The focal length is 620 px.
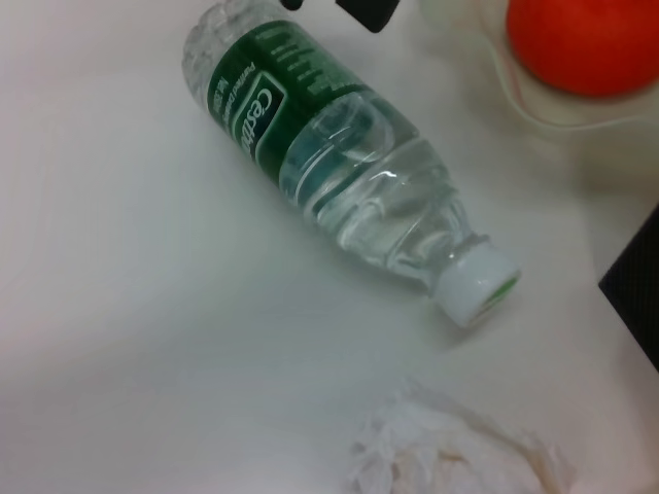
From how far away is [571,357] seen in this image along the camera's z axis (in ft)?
0.84

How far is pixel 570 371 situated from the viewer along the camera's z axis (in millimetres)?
252

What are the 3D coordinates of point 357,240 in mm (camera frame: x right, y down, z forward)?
(8, -3, 240)

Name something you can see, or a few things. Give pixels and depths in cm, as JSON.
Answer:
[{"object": "bottle", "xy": [341, 197], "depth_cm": 23.6}, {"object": "orange", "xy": [587, 40], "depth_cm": 29.4}, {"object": "paper ball", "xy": [453, 453], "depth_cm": 23.7}]

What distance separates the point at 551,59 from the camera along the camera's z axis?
306 millimetres

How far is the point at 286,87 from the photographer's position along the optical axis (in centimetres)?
25.0

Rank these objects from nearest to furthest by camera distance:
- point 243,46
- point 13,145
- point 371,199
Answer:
point 371,199 → point 243,46 → point 13,145

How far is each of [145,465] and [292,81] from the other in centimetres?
15.9

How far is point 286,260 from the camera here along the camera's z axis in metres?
0.28

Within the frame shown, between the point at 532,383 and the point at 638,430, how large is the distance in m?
0.04

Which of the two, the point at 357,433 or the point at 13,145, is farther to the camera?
the point at 13,145

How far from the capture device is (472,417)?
0.798ft

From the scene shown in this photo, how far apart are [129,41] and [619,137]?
264 mm

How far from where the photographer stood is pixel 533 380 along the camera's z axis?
250 mm

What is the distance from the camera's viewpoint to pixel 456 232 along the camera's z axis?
0.767ft

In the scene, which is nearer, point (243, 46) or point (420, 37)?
point (243, 46)

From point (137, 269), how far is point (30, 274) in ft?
0.15

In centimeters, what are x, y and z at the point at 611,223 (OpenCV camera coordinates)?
(12.5, -1.1, 28.6)
